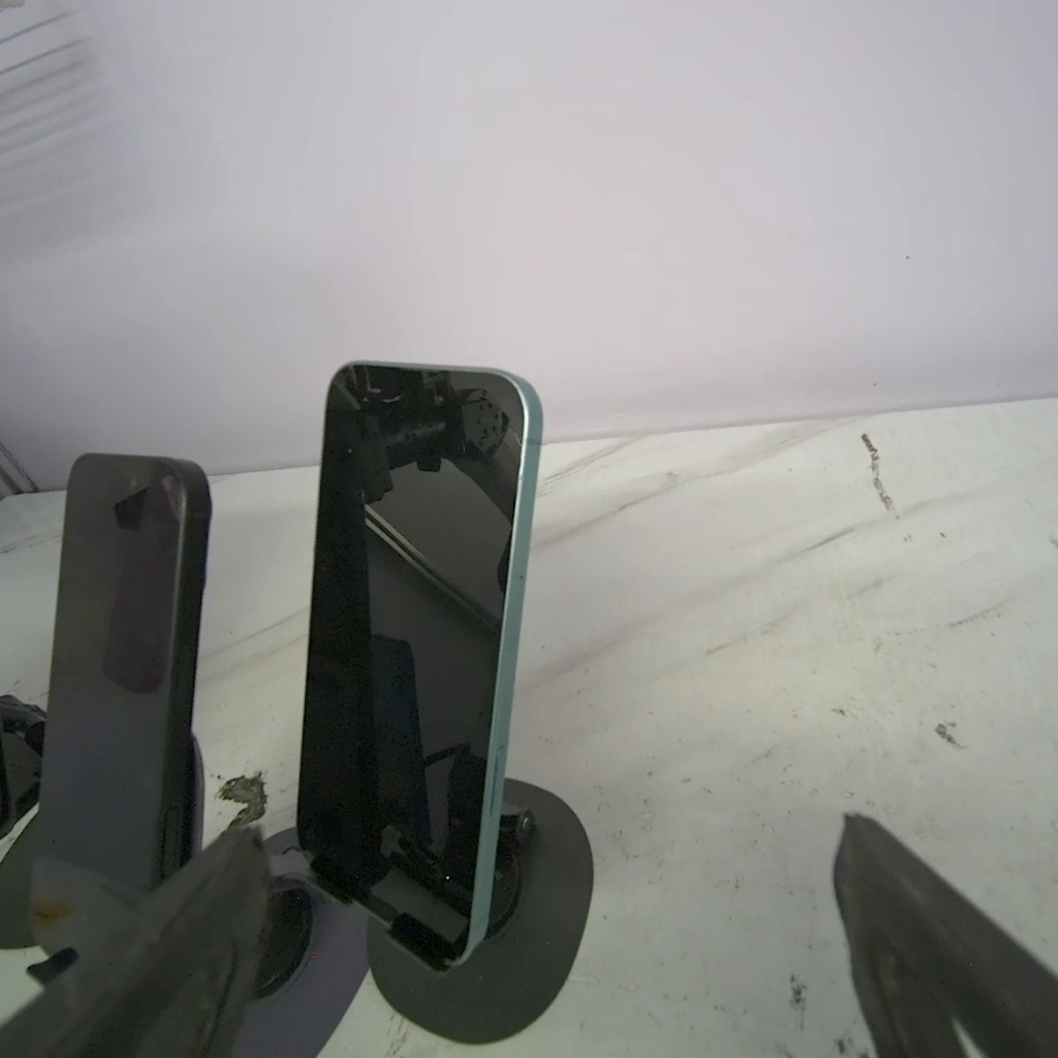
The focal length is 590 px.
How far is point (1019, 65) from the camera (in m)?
0.302
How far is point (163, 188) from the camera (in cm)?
44.1
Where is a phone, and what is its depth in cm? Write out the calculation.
Location: (431, 435)
Opposite edges: (384, 923), (438, 367)
Size in the image = √((438 - 384)² + (923 - 367)²) = 559 px
Real size ≈ 14.4 cm
Depth = focal length × real size / size in the image = 590 × 14.4 / 559 = 15.2 cm
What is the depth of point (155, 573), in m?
0.162
